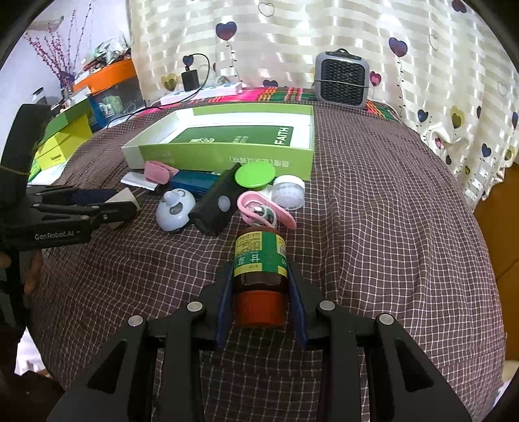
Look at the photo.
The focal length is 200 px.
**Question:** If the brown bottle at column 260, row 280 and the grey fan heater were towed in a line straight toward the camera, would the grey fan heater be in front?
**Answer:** no

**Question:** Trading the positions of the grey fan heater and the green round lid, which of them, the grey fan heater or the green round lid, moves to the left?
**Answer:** the grey fan heater

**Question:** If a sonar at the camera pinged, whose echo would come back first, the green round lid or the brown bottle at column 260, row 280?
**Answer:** the brown bottle

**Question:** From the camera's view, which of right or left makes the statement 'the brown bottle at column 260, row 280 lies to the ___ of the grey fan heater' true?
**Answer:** left

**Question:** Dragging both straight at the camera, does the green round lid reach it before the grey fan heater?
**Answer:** yes

